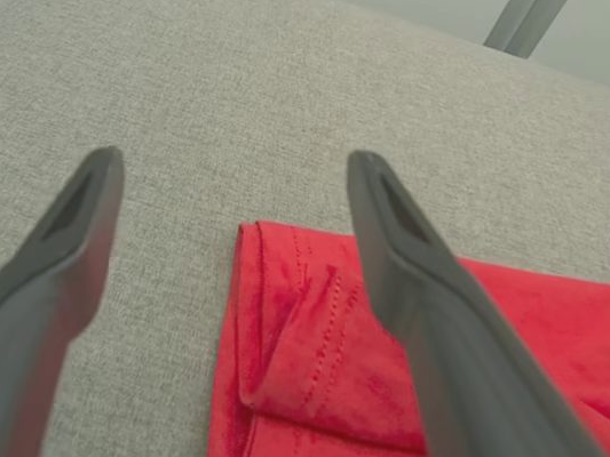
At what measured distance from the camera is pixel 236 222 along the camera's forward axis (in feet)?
0.74

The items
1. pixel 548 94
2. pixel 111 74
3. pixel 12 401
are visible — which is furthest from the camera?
pixel 548 94

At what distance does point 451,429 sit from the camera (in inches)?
2.81

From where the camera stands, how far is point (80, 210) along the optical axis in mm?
82

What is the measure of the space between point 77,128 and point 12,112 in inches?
1.18

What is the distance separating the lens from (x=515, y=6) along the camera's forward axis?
2.400ft

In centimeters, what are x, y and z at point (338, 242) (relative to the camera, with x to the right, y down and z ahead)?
(1.2, 0.5, 21.5)

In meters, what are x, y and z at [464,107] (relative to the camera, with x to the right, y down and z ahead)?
(0.095, -0.073, 0.344)

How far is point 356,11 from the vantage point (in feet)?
1.37

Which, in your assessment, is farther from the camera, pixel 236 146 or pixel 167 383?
pixel 236 146

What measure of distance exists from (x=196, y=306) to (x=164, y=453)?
48 mm

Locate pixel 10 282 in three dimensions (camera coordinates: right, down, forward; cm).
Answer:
(-3.9, 0.8, 7.1)

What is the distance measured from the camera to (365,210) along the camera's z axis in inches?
3.71

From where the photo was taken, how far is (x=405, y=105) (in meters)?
0.32

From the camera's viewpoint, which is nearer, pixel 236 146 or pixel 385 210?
pixel 385 210

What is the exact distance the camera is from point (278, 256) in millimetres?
201

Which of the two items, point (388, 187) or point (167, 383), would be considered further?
point (167, 383)

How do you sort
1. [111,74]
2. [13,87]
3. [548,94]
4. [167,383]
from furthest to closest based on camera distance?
1. [548,94]
2. [111,74]
3. [13,87]
4. [167,383]

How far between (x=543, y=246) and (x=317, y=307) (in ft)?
0.49

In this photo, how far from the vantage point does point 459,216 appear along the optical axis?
0.886ft

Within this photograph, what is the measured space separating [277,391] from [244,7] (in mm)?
271

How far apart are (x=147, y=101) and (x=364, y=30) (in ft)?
0.66

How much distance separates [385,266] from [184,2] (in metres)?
0.30
